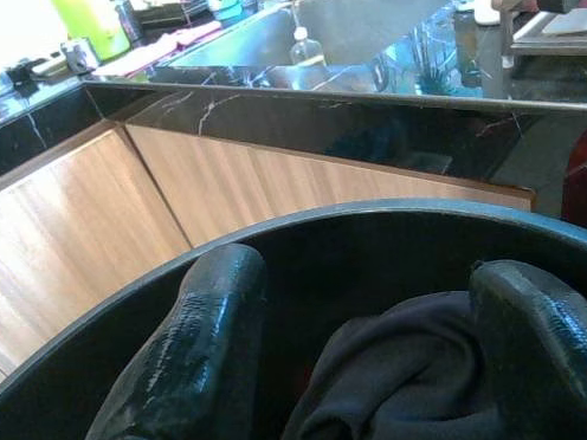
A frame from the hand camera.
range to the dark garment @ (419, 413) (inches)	6.4
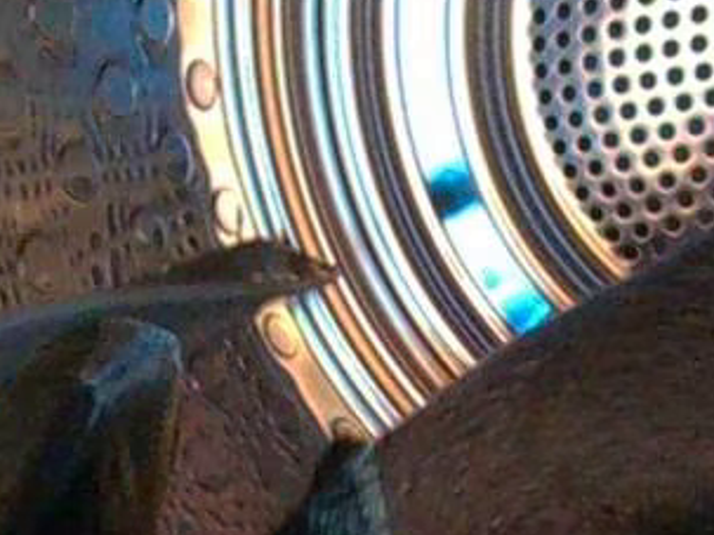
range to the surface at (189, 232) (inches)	18.2
